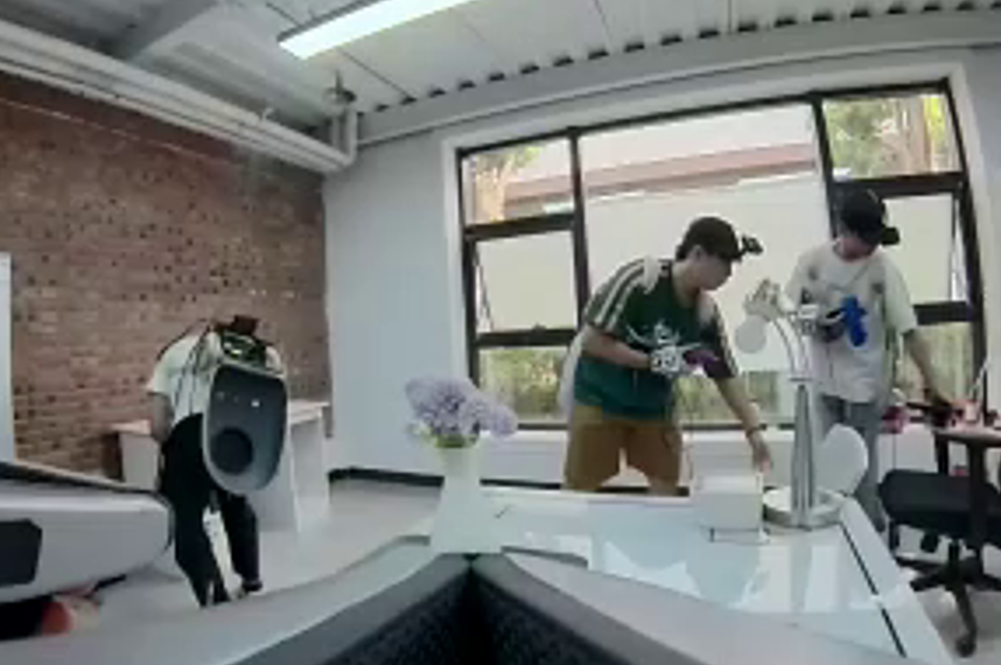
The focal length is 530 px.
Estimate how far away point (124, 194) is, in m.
2.636
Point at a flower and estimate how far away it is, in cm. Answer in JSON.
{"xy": [456, 411], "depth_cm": 68.3}
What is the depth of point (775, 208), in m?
3.189
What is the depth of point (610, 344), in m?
1.840
